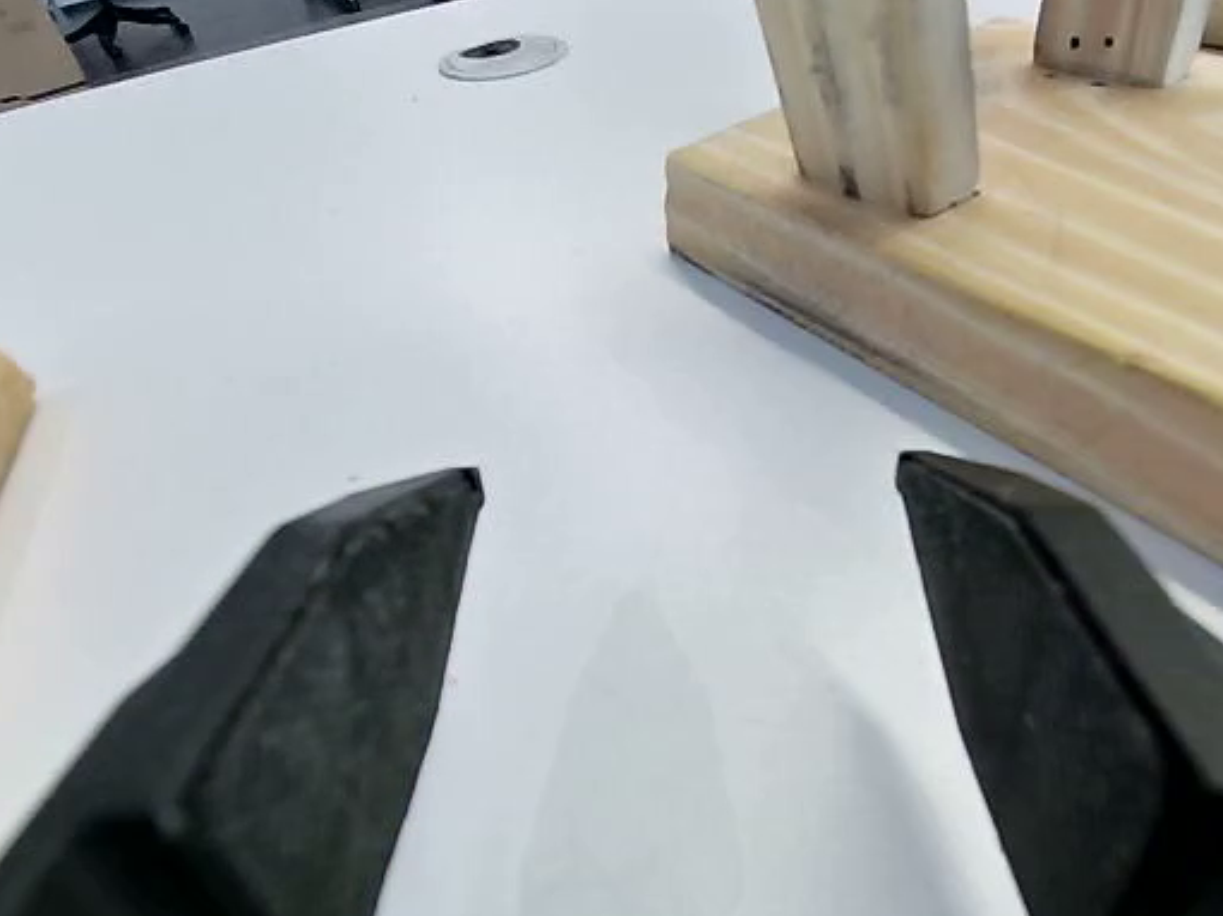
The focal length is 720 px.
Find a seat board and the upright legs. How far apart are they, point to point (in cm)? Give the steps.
Seat board: at (1092, 298), depth ≈ 12.9 cm
Upright legs: at (852, 8), depth ≈ 13.4 cm
Offset in the image plane ≈ 6.8 cm
Depth offset = 13.4 − 12.9 = 0.5 cm
Straight-line distance = √(offset in the image plane² + depth offset²) = √(6.8² + 0.5²) = 6.8 cm
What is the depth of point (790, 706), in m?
0.112
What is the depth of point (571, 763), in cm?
10.9
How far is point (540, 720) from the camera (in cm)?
11.4
